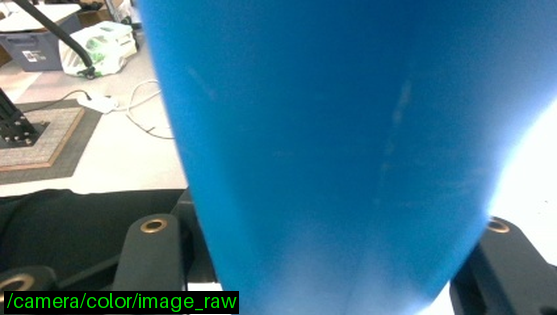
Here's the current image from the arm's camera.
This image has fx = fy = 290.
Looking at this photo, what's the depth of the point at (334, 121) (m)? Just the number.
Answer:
0.04
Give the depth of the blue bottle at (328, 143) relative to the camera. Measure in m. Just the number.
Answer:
0.04
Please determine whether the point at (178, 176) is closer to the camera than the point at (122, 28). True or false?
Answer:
true
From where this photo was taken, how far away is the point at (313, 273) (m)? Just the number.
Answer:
0.06
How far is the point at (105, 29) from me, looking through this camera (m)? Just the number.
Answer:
2.83
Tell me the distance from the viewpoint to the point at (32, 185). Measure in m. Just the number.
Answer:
1.49
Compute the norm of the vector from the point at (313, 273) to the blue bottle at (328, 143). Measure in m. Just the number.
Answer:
0.03
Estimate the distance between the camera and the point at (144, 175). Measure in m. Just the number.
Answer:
1.46
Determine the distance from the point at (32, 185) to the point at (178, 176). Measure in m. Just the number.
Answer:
0.81
